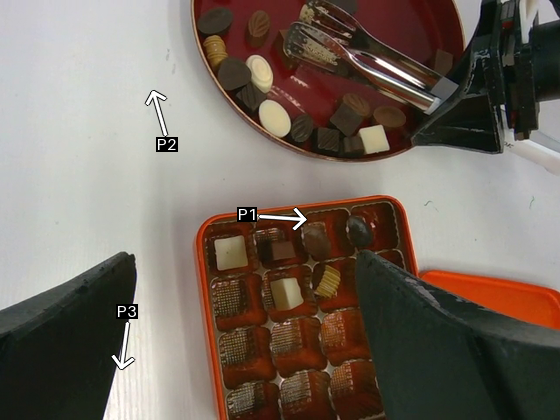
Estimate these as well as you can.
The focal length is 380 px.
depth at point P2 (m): 0.354
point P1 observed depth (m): 0.330
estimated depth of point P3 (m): 0.305
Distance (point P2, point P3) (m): 0.250
